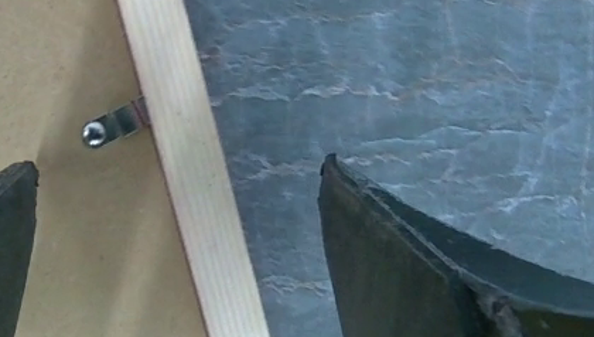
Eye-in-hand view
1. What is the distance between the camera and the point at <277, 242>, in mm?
~185 mm
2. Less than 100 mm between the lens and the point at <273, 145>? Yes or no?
no
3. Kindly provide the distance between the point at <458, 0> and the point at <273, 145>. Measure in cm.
~7.0 cm
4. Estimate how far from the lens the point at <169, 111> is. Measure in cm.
~14.7 cm
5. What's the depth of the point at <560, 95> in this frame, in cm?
~20.4 cm
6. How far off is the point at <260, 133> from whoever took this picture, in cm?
~17.7 cm
